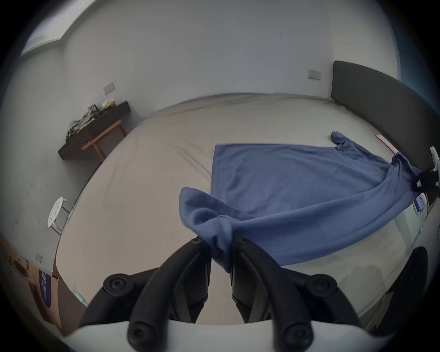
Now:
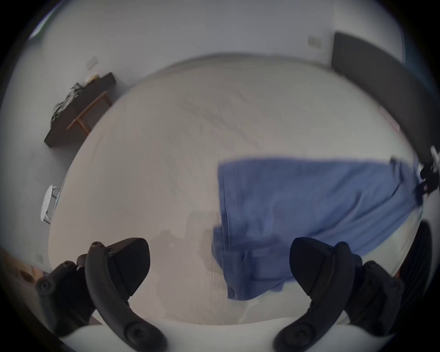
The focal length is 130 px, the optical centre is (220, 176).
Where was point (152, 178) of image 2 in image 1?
[158, 221]
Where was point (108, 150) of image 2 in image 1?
[122, 187]
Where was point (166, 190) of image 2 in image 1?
[168, 232]
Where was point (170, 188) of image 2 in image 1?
[171, 231]
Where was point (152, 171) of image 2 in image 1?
[158, 215]
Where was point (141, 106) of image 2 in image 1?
[151, 147]
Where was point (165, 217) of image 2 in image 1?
[166, 251]
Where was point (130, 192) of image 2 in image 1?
[141, 229]
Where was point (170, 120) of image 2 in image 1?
[174, 170]
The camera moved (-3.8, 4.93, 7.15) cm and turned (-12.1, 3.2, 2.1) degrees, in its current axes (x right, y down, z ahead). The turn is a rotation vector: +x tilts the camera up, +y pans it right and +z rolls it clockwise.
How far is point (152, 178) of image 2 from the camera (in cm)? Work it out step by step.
In image 1: (158, 221)
Lens distortion: too large to triangulate
Estimated depth ≈ 21.0 cm
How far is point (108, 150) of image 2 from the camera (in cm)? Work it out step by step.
In image 1: (122, 187)
Lens distortion: too large to triangulate
Estimated depth ≈ 28.5 cm
